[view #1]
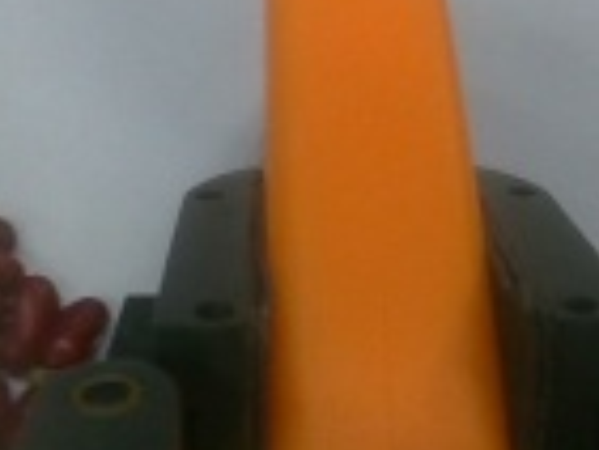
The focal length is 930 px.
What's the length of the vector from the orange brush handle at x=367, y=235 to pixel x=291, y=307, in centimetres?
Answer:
approximately 1.1 cm
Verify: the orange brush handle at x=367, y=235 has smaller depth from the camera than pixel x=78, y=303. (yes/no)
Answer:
yes
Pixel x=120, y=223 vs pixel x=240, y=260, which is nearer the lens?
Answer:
pixel x=240, y=260
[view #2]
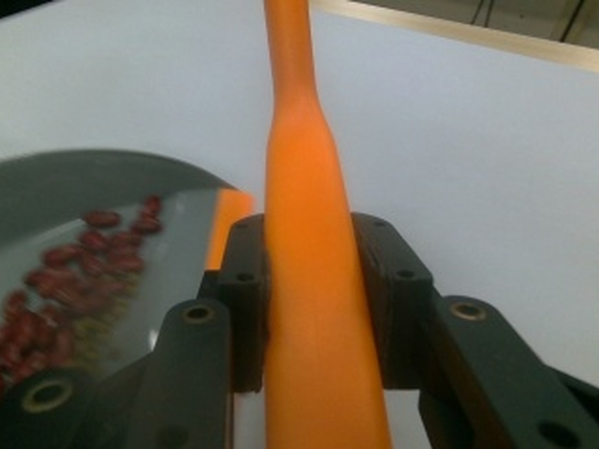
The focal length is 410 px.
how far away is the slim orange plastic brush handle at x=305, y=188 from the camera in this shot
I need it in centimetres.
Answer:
approximately 11.9 cm
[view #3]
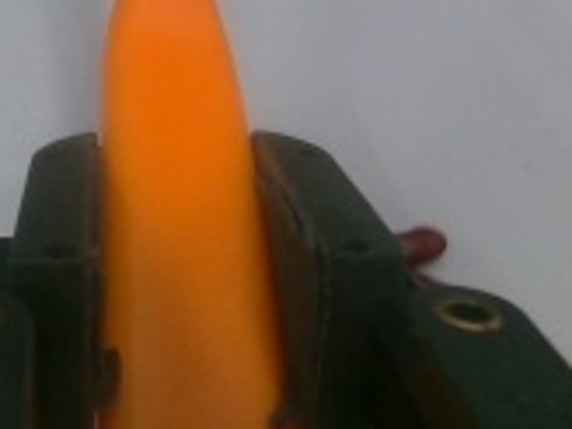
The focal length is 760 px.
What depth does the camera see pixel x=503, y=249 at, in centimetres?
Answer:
approximately 18.4 cm
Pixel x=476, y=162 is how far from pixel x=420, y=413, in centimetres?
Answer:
approximately 13.6 cm
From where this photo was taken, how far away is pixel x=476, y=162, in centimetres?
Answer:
approximately 19.7 cm
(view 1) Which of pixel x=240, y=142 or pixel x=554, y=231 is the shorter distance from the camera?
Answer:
pixel x=554, y=231
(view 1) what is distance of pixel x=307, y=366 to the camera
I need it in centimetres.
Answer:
approximately 8.5 cm
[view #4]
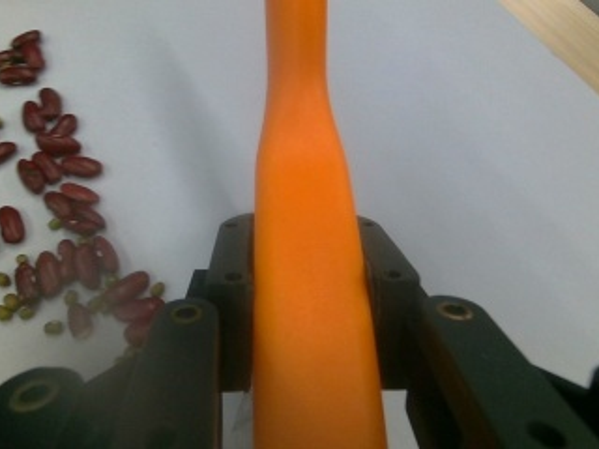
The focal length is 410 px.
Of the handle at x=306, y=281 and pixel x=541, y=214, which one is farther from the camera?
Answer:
pixel x=541, y=214
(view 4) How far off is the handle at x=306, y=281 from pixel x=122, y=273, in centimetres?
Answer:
approximately 8.7 cm
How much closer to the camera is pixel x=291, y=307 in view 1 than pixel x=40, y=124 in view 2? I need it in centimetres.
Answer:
15.9 cm
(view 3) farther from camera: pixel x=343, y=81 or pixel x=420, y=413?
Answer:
pixel x=343, y=81
